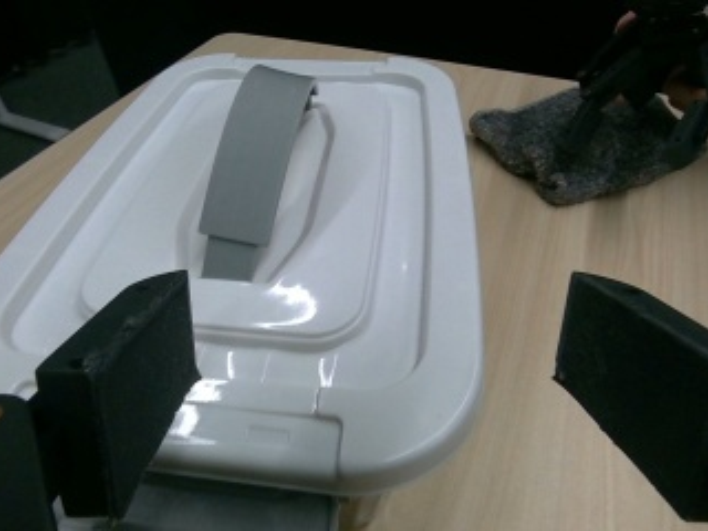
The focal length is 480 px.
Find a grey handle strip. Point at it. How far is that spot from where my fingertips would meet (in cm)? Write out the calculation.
Where the fingertips would meet: at (378, 293), depth ≈ 11.2 cm
Grey handle strip: at (273, 96), depth ≈ 18.1 cm
Forward = object depth − fingertip depth = 18.1 − 11.2 = 6.9 cm
Right of the fingertips ≈ -3.3 cm
Down from the fingertips ≈ -7.0 cm
Total distance = √(forward² + right² + down²) = √(6.9² + (-3.3)² + (-7.0)²) = 10.4 cm
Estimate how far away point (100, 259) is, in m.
0.177
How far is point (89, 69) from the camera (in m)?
2.170
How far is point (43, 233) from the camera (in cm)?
17.7
